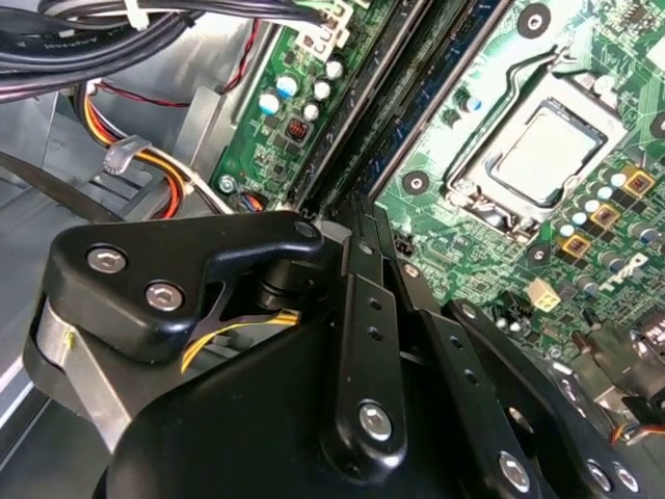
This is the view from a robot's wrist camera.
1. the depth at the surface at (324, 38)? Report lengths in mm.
around 135 millimetres
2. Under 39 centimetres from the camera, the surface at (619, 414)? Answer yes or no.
yes
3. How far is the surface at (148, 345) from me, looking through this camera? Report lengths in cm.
around 6.9 centimetres
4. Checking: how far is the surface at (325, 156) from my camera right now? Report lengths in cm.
around 16.0 centimetres
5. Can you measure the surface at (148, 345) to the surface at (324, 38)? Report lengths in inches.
around 4.4 inches
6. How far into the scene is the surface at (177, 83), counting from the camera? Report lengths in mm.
around 179 millimetres
